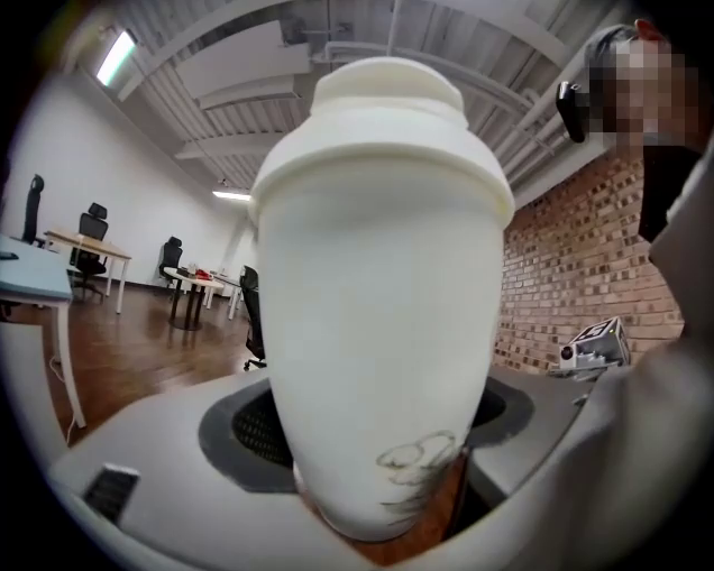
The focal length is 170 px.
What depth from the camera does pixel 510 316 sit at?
1.065 m

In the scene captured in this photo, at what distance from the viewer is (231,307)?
3181 millimetres

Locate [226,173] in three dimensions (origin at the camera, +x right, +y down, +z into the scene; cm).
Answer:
(-295.3, -244.6, 283.7)

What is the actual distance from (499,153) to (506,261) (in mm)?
964

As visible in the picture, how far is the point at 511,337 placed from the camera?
3.270 ft

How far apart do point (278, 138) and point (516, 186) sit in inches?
109.29

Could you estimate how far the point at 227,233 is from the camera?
4.189 meters

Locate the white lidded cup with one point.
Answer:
(380,301)

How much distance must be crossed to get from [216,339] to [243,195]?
2.485m

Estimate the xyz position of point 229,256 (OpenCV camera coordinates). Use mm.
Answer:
(-3835, -845, 4435)

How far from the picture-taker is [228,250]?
14.360 ft

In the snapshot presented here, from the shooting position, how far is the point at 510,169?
880 millimetres

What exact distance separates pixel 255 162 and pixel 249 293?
265.5 cm

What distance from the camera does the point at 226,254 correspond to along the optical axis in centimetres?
434.0

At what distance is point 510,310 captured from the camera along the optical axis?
3.546ft
